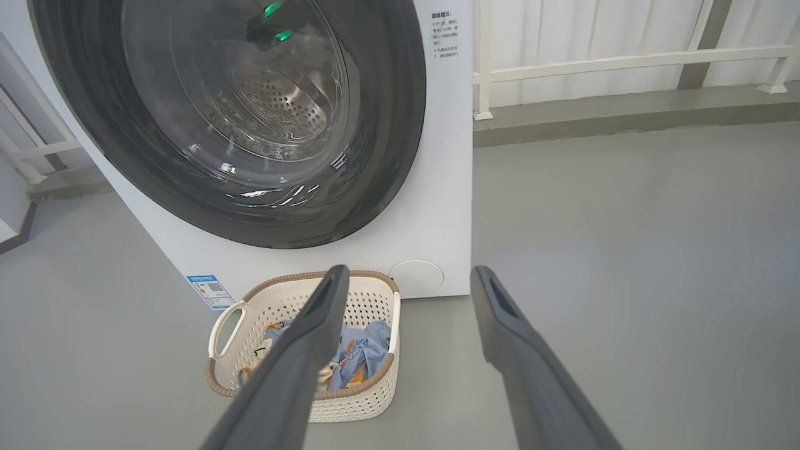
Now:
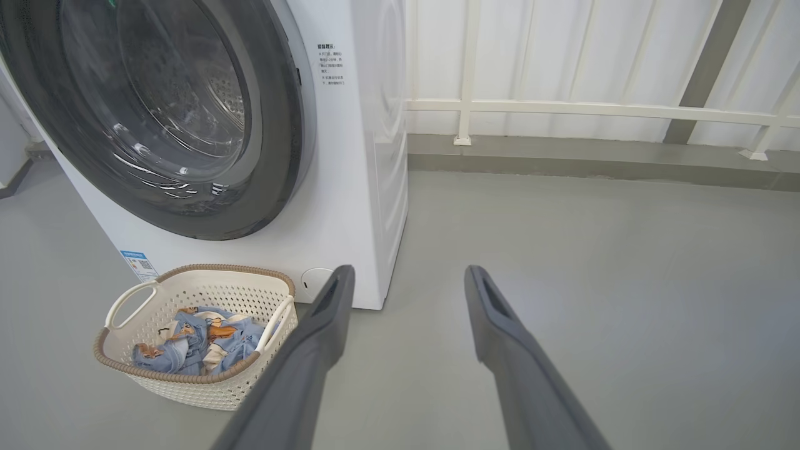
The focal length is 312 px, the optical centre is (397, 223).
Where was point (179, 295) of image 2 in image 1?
[265, 312]
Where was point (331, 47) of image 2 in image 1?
[447, 15]
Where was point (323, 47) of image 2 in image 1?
[438, 16]
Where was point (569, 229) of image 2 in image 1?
[618, 185]
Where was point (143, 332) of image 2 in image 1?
[242, 356]
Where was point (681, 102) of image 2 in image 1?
[699, 45]
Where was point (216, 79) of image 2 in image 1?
[296, 71]
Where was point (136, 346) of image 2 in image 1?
[240, 372]
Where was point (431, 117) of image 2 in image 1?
hidden
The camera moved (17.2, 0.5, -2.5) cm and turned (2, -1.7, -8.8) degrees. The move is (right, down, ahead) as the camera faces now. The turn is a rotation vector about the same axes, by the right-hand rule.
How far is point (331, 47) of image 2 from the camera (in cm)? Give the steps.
In image 1: (447, 15)
Lens distortion: small
With the camera's turn undone = (447, 15) rotated by (-2, 1.7, 8.8) degrees = (485, 40)
Shift in x = 485 - 331 = 154 px
Pixels from centre = 485 - 397 = 88 px
Depth = (focal length * move right - pixels from centre * move ahead) / shift = (312 * 17.2 - 88 * (-2.5)) / 154 = (5366.4 - (-220)) / 154 = 5586.4 / 154 = 36.3 cm
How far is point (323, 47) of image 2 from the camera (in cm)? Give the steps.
In image 1: (438, 16)
Lens distortion: small
With the camera's turn undone = (438, 16) rotated by (-2, 1.7, 8.8) degrees = (476, 39)
Shift in x = 476 - 323 = 153 px
Pixels from centre = 476 - 397 = 79 px
Depth = (focal length * move right - pixels from centre * move ahead) / shift = (312 * 17.2 - 79 * (-2.5)) / 153 = (5366.4 - (-197.5)) / 153 = 5563.9 / 153 = 36.4 cm
